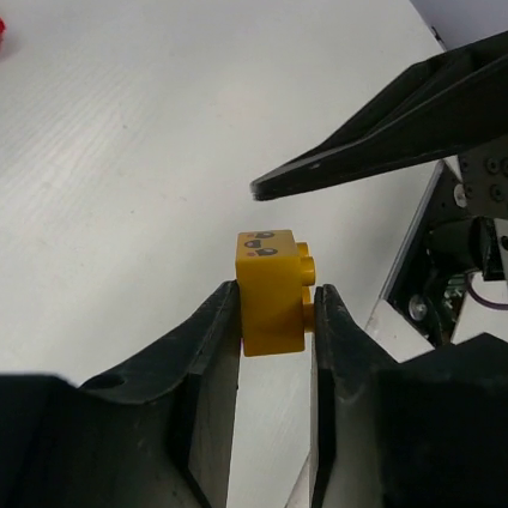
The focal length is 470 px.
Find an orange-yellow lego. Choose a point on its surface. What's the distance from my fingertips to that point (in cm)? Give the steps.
Where the fingertips would meet: at (270, 295), depth ~ 14.9 cm
Orange-yellow lego: at (274, 265), depth ~ 13.5 cm
Forward = object depth - fingertip depth = 13.5 - 14.9 = -1.4 cm
Right of the fingertips ~ 0.2 cm
Down from the fingertips ~ -1.0 cm
Total distance = sqrt(forward**2 + right**2 + down**2) = sqrt((-1.4)**2 + 0.2**2 + (-1.0)**2) = 1.7 cm
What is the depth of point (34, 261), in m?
0.295
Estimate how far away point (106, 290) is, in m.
0.320
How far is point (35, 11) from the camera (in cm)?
31.1
